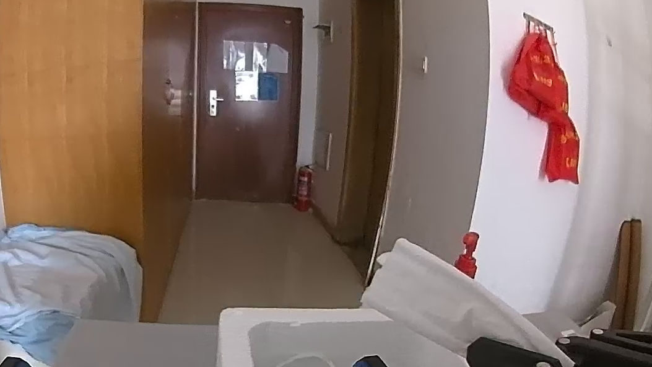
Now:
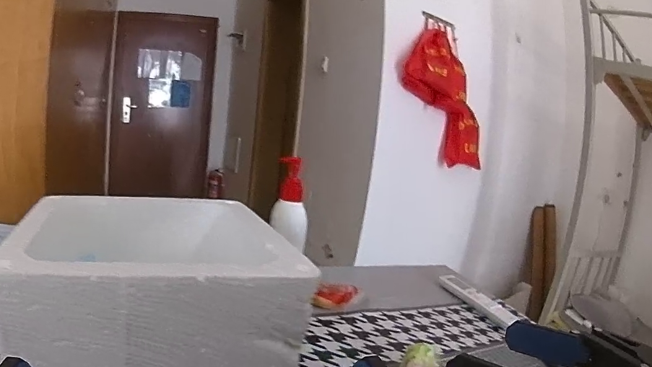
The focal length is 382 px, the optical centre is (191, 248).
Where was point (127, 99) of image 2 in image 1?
[213, 92]
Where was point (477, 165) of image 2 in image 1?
[575, 180]
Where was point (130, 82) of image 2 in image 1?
[215, 74]
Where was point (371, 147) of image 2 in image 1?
[477, 160]
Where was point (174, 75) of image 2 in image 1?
[261, 68]
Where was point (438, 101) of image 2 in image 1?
[541, 112]
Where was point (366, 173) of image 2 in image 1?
[472, 187]
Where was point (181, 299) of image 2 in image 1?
out of view
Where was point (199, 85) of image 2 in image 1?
[286, 78]
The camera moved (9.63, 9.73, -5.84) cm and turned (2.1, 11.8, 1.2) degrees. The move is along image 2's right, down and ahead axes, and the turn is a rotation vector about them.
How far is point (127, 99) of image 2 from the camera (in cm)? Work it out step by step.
Match in image 1: (213, 92)
Lens distortion: too large to triangulate
Depth ≈ 352.9 cm
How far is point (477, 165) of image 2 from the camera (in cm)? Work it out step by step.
Match in image 1: (575, 180)
Lens distortion: too large to triangulate
Depth ≈ 132.3 cm
